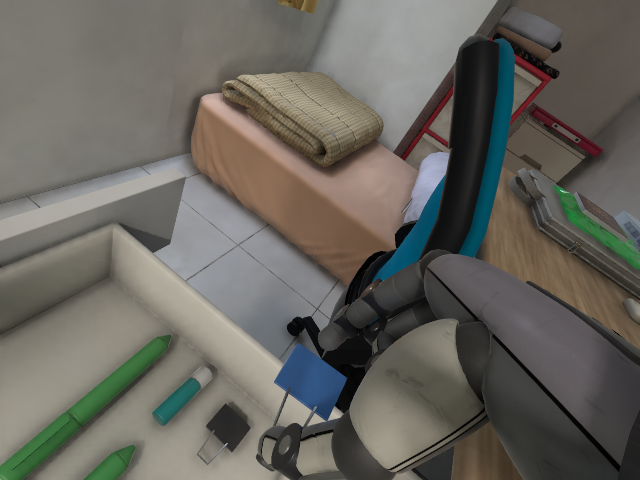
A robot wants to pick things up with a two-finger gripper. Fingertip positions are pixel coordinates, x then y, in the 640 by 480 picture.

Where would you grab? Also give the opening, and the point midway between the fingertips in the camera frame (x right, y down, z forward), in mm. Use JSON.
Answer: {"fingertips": [[166, 380], [199, 413]], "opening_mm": 36, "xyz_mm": [-108, 124, 252]}

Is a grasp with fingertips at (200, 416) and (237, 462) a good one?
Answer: Yes

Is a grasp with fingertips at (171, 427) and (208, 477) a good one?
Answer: No

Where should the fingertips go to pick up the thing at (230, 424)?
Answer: [[195, 415], [243, 462]]

